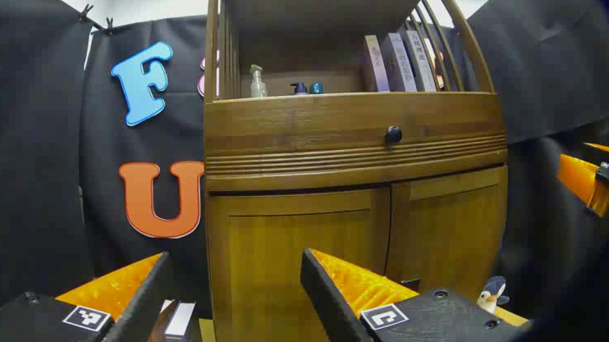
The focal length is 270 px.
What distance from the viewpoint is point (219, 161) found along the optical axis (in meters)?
0.36

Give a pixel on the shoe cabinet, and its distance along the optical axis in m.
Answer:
(352,169), 0.380 m

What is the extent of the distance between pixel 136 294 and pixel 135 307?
0.01 metres

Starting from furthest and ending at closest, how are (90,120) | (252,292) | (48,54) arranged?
1. (90,120)
2. (48,54)
3. (252,292)

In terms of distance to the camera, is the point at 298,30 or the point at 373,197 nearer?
the point at 373,197

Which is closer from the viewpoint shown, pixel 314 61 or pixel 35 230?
pixel 35 230

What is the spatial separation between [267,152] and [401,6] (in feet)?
2.28

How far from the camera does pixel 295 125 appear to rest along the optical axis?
37.8 centimetres

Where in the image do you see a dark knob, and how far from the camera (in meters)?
(393,134), 0.378 meters

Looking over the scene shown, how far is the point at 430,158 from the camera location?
397 millimetres

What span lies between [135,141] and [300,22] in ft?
2.34

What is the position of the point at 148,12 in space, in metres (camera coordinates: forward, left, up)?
(1.103, 0.897, 1.090)

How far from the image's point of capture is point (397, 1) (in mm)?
600

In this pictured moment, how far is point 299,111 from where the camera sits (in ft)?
1.25

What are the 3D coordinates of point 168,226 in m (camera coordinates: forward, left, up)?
(0.769, 0.434, -0.224)

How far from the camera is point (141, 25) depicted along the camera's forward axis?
791 millimetres

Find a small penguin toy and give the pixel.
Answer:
(492, 294)

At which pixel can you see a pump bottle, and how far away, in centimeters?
[258, 81], 72.3 centimeters

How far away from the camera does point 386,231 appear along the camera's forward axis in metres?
0.39

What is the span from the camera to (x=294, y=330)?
14.90 inches

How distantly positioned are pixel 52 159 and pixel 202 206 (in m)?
0.52
